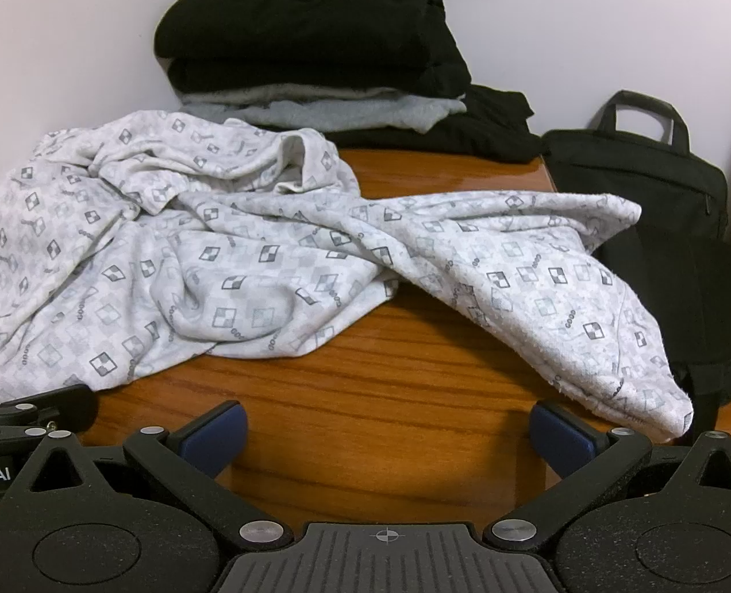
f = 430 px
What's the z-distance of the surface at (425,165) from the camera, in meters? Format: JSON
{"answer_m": 0.358}
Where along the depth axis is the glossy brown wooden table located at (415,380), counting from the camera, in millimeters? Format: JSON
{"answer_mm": 169}
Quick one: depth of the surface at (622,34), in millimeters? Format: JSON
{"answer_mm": 505}
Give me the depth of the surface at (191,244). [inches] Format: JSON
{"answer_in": 8.4}
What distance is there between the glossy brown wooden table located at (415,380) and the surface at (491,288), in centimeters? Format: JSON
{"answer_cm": 4.7}
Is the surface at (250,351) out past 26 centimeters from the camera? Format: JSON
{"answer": false}
